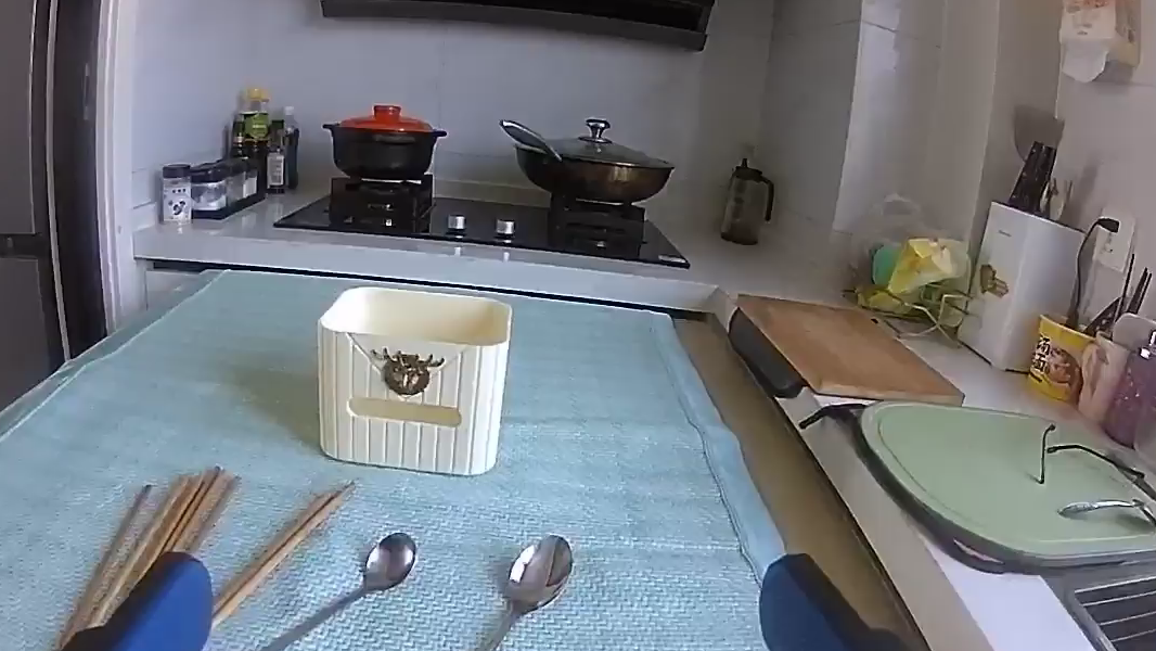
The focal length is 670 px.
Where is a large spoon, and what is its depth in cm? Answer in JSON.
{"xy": [538, 574], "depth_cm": 44.3}
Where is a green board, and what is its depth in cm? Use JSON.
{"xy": [960, 467], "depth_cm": 49.1}
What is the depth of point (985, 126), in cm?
82.1
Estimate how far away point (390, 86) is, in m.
1.500
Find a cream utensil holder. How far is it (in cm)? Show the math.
Pixel: (412, 368)
Endpoints: (319, 369), (502, 389)
Apparent size = sqrt((502 - 319)^2 + (389 - 369)^2) = 184 px
Physical size ≈ 15.6 cm
Depth = focal length * physical size / apparent size = 670 * 15.6 / 184 = 56.8 cm
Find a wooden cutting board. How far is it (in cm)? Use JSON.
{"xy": [839, 348], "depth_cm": 74.3}
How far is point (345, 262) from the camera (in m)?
1.071
